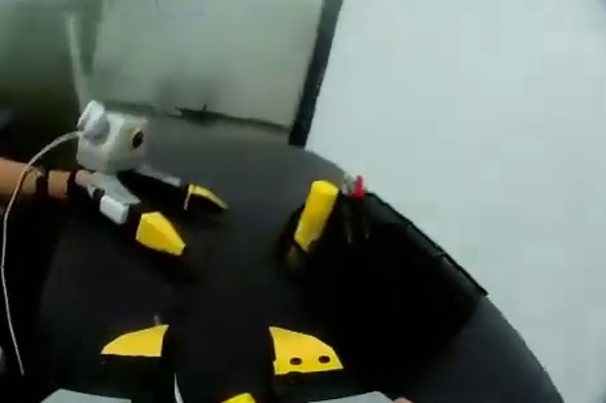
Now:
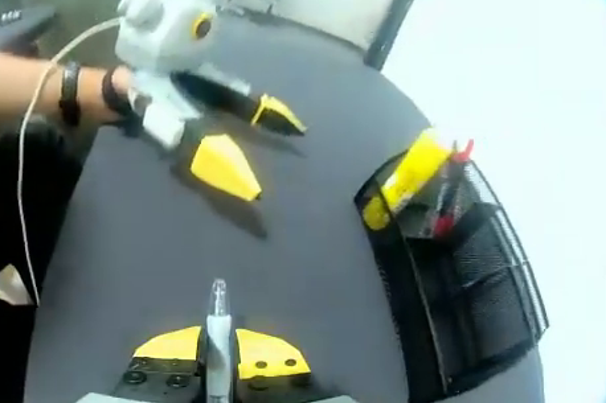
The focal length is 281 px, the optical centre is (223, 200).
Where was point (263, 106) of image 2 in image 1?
[191, 193]
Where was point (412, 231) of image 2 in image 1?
[331, 265]
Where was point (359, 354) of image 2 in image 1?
hidden
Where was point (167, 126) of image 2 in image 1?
[117, 209]
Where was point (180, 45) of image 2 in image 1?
[122, 153]
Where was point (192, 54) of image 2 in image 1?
[132, 159]
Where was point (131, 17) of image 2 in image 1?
[87, 133]
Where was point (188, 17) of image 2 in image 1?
[127, 132]
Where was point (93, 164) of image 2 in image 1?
[63, 243]
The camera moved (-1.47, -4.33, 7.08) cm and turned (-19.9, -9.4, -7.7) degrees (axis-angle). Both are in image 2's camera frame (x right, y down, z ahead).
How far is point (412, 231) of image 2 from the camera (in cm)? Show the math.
In image 1: (331, 265)
Lens distortion: too large to triangulate
Depth ≈ 25.1 cm
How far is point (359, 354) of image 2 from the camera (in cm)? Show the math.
In image 1: hidden, so can't triangulate
Depth ≈ 17.2 cm
